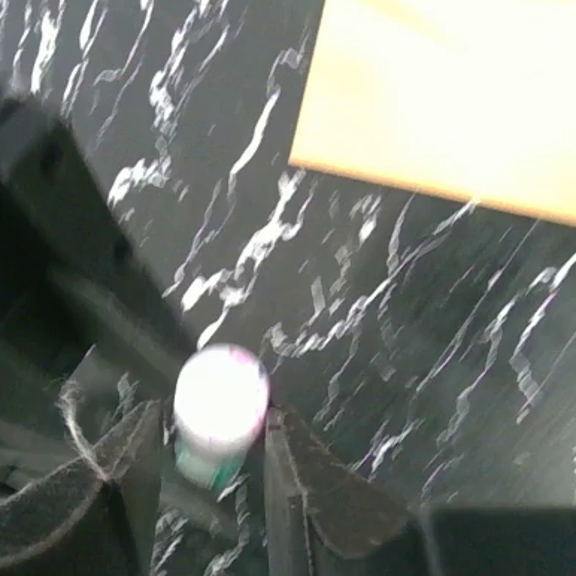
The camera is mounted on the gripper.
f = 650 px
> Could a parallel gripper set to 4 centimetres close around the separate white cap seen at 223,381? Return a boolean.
True
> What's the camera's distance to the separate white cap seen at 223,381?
About 13.8 centimetres
